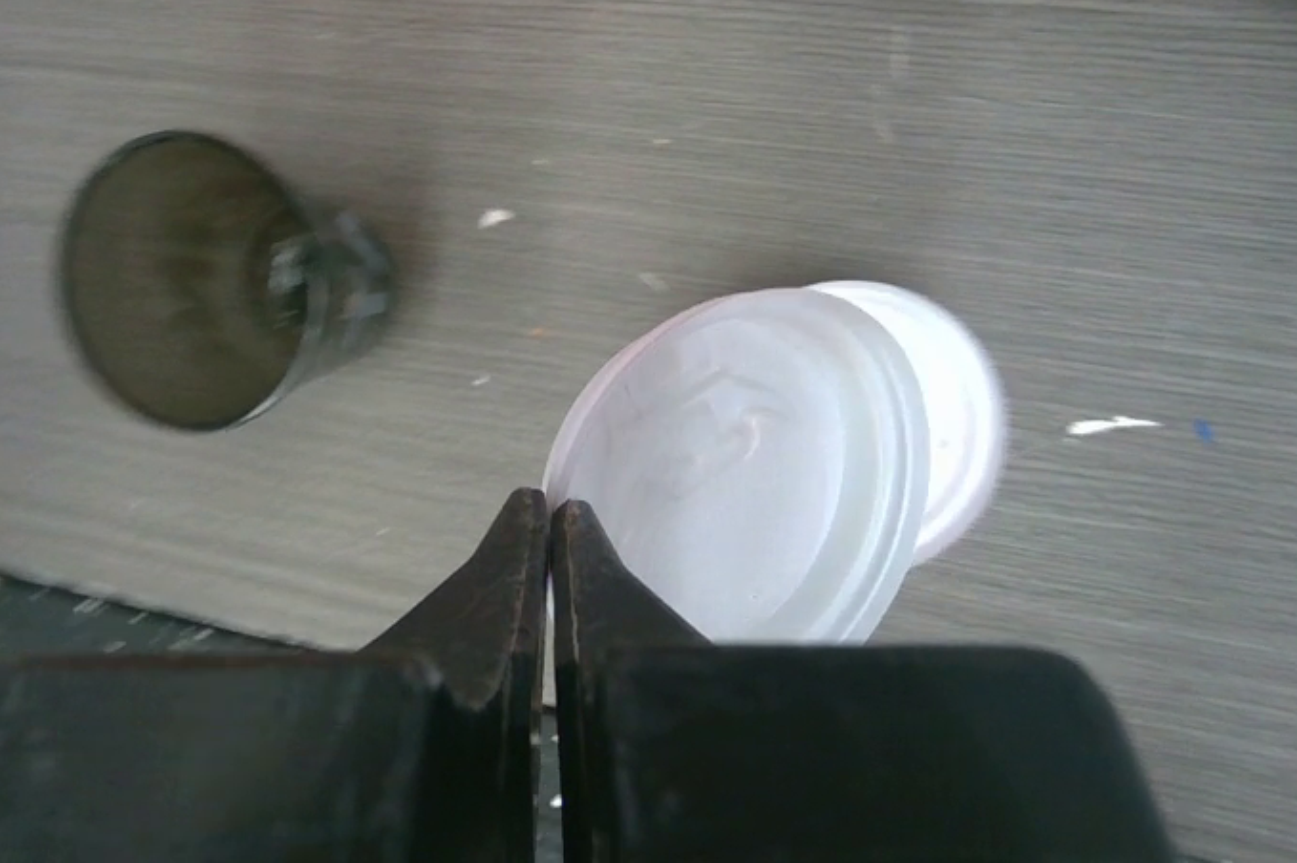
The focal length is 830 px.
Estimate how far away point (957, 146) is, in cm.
28.3
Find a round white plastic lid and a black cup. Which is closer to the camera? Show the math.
Round white plastic lid: at (967, 415), depth ≈ 24.2 cm
Black cup: at (224, 279), depth ≈ 31.5 cm
Compare the depths: 24.2 < 31.5
Closer to the camera: round white plastic lid
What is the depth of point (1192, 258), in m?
0.27
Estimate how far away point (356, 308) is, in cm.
27.3
